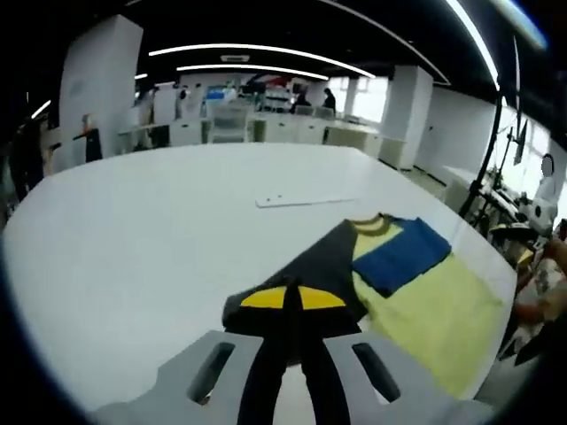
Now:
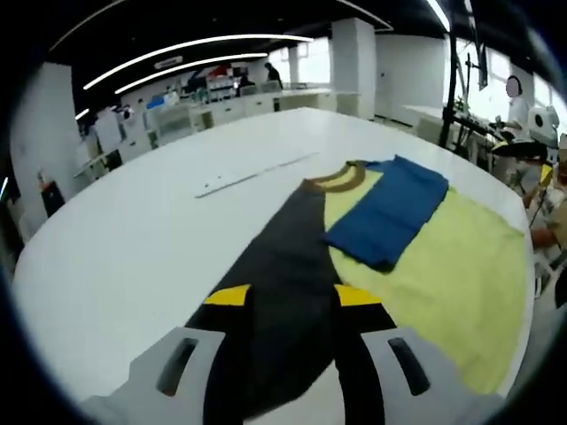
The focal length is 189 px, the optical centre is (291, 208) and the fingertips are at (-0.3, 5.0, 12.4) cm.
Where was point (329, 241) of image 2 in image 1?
[353, 267]
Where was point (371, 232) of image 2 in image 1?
[383, 268]
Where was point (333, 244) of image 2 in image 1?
[356, 270]
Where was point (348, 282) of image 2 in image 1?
[361, 297]
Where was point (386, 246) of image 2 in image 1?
[390, 280]
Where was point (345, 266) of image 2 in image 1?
[360, 286]
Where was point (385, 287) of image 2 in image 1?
[383, 306]
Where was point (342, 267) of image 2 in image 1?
[358, 286]
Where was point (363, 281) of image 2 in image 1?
[370, 299]
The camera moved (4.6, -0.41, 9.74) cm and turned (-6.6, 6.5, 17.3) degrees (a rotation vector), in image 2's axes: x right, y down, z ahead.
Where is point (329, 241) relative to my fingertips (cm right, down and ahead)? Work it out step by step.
In image 1: (353, 267)
Lens distortion: too large to triangulate
Estimated depth ≈ 20.5 cm
Right of the camera = (x − centre x) × depth / focal length = (329 − 291) × 20.5 / 189 = 4.1 cm
Down from the camera = (y − centre y) × depth / focal length = (241 − 208) × 20.5 / 189 = 3.6 cm
Offset = (right, down, depth) − fingertips = (4.1, 3.6, 20.5) − (-0.3, 5.0, 12.4) = (4.4, -1.4, 8.1) cm
Is that point where the fingertips would close? no
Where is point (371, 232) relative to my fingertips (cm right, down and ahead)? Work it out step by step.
In image 1: (383, 268)
Lens distortion: too large to triangulate
Estimated depth ≈ 21.0 cm
Right of the camera ≈ 9.6 cm
Down from the camera ≈ 2.9 cm
Offset = (right, down, depth) − fingertips = (9.6, 2.9, 21.0) − (-0.3, 5.0, 12.4) = (9.9, -2.1, 8.6) cm
Is that point where the fingertips would close? no
